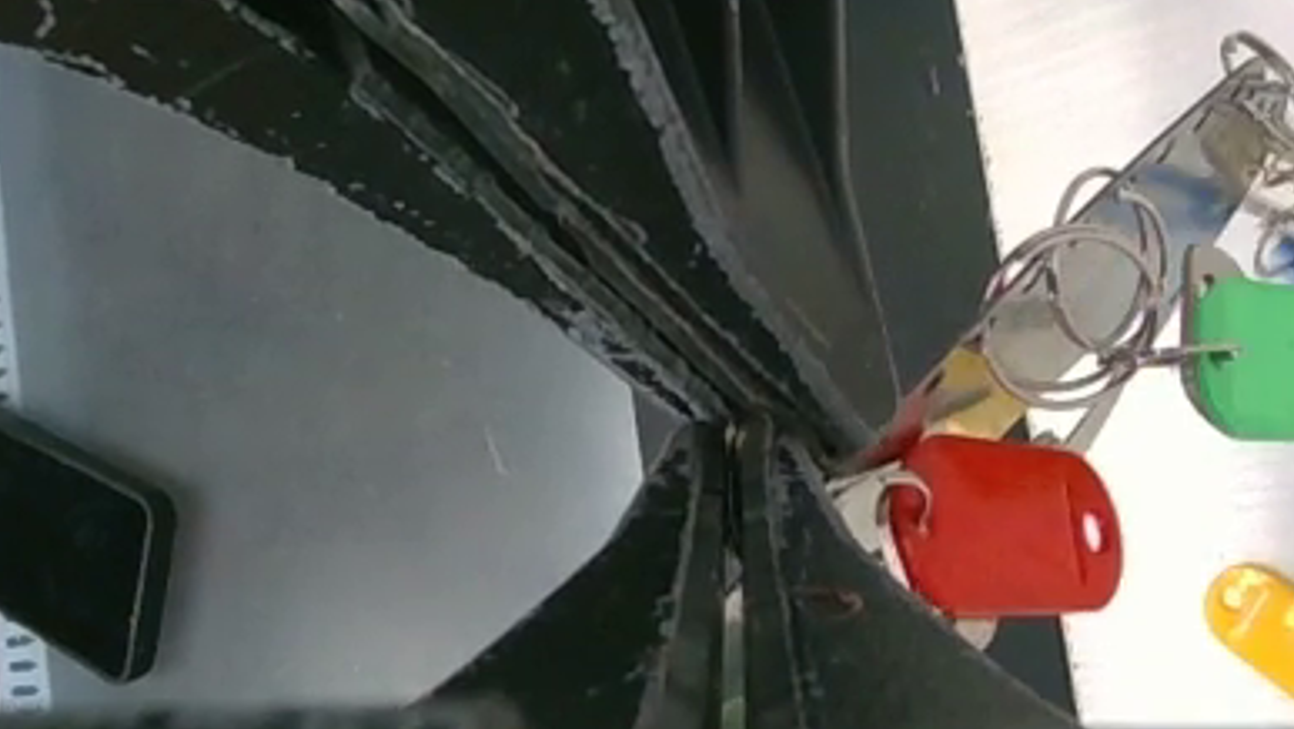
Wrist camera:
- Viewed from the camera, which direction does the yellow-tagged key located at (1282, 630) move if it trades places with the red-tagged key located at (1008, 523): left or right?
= left
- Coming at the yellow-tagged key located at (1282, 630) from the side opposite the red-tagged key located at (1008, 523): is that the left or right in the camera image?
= right
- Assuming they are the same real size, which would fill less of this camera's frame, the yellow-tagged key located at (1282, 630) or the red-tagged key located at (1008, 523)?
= the yellow-tagged key
